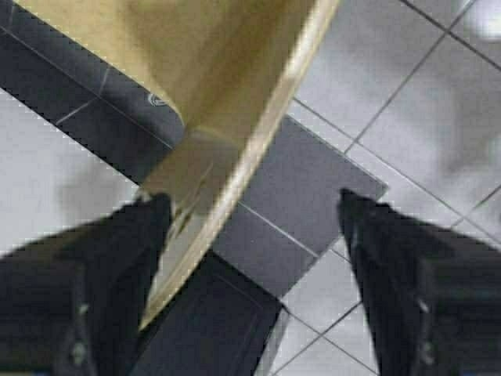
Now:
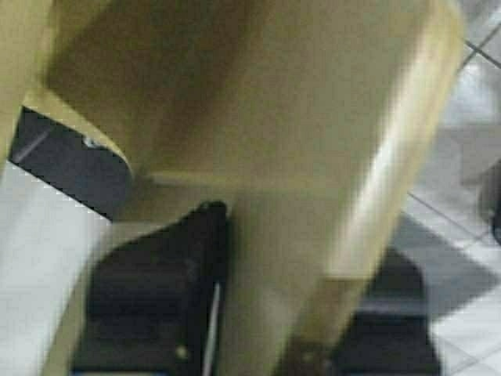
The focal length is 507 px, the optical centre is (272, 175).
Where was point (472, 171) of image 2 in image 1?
[464, 135]
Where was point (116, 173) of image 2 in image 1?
[154, 148]
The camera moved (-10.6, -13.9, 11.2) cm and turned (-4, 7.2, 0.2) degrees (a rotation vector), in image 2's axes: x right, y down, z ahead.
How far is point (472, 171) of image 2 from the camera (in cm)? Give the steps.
Match in image 1: (464, 135)
Lens distortion: small
Corrected for the turn = (464, 135) rotated by (4, -7.2, -0.2) degrees = (395, 101)
Disparity in x = 395 - 472 = -77 px
Pixels from centre = 395 - 272 = 123 px
Depth = (focal length × move right - pixels from centre × move ahead) / disparity = (507 × (-10.6) - 123 × 11.2) / (-77) = (-5374.2 - 1377.6) / (-77) = -6751.8 / (-77) = 87.7 cm
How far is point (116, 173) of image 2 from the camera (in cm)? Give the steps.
Match in image 1: (154, 148)
Lens distortion: small
Corrected for the turn = (154, 148) rotated by (4, -7.2, -0.2) degrees = (83, 111)
Disparity in y = 111 - 173 = -62 px
Pixels from centre = 111 - 175 = -64 px
Depth = (focal length × move down - pixels from centre × move ahead) / disparity = (507 × (-13.9) - (-64) × 11.2) / (-62) = (-7047.3 - (-716.8)) / (-62) = -6330.5 / (-62) = 102.1 cm
